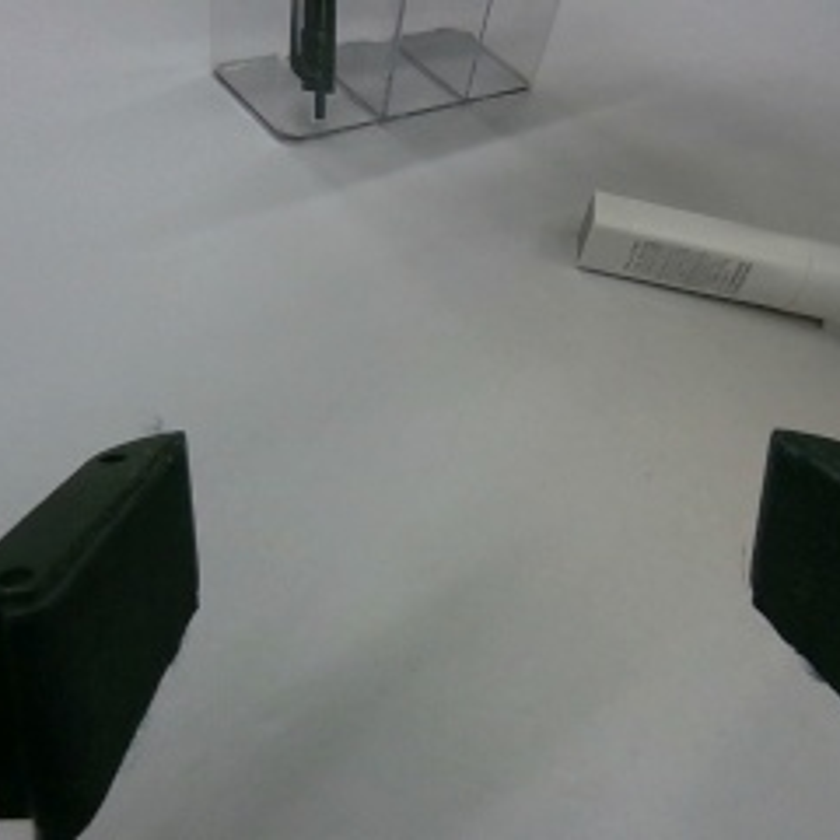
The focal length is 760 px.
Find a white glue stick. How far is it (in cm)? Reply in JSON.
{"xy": [649, 243], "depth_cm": 24.2}
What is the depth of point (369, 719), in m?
0.147
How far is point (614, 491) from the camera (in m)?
0.195
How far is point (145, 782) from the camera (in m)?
0.133
